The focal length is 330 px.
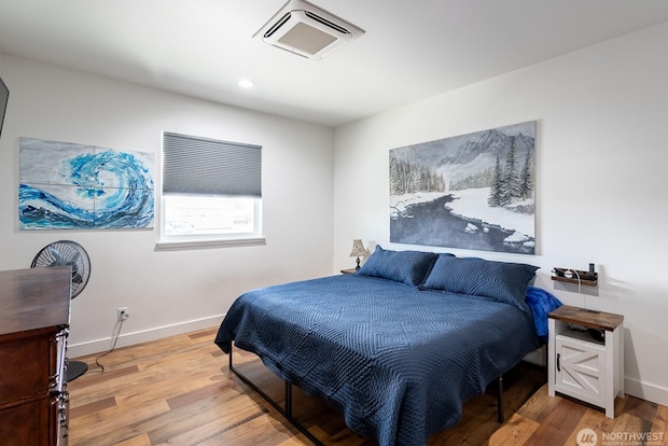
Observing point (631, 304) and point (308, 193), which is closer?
point (631, 304)

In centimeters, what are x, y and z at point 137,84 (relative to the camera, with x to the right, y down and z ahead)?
(-192, -135, 318)

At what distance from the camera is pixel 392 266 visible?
128 inches

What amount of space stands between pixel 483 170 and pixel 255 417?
109 inches

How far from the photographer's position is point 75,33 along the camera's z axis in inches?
90.1

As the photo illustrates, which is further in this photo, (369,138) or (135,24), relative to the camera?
(369,138)

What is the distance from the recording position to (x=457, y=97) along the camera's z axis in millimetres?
3305

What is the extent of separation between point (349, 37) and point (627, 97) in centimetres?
202

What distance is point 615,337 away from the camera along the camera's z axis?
214 centimetres

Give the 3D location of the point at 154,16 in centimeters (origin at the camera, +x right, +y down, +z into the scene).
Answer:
(-115, -133, 209)

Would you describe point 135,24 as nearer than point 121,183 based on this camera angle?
Yes

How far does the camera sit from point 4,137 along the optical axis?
8.50ft

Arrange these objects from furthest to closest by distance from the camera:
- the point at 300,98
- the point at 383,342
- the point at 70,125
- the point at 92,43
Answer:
1. the point at 300,98
2. the point at 70,125
3. the point at 92,43
4. the point at 383,342

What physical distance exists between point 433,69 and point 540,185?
4.43 feet

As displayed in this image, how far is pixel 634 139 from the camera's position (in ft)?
7.58

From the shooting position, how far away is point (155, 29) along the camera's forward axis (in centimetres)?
223

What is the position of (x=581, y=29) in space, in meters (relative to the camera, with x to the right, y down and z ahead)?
(1.70, -1.33, 2.26)

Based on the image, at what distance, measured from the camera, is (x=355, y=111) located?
13.2 ft

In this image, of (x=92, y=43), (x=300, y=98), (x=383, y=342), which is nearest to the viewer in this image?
(x=383, y=342)

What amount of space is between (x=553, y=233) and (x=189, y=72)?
3413 mm

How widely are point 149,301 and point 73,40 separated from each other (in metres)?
2.30

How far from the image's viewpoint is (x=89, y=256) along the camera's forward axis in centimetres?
295

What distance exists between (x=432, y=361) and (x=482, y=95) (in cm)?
261
